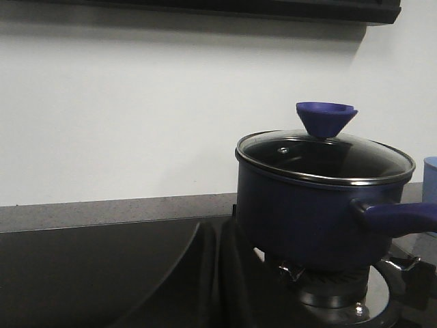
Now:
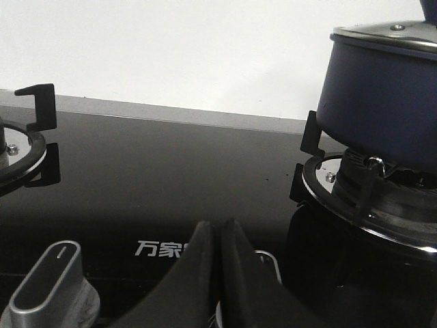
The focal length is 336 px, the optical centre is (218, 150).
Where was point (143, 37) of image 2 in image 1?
[73, 142]
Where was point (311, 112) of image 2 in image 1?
[234, 205]
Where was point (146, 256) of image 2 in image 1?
out of view
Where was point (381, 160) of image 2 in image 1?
[289, 266]
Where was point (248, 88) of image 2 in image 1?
[181, 172]
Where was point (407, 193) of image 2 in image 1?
[318, 286]
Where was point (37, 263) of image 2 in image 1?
out of view
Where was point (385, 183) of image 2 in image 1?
[299, 279]
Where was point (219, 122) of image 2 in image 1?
[157, 212]
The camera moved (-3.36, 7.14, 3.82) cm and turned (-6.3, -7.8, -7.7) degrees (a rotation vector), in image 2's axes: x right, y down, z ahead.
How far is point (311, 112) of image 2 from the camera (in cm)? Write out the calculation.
Same point in image 1: (234, 205)
Lens distortion: small
With the camera's turn undone = (234, 205) rotated by (6.3, 7.8, 7.7) degrees = (275, 173)
Parallax in y = 173 - 112 = 61 px
Pixels from centre = 173 - 150 = 23 px
Depth = (focal length * move down - pixels from centre * move ahead) / parallax = (336 * 7.14 - 23 * 3.82) / 61 = (2399.04 - 87.86) / 61 = 2311.18 / 61 = 37.9 cm
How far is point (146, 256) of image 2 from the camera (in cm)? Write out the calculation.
Same point in image 1: out of view, so can't triangulate
Estimated depth ~ 22.9 cm
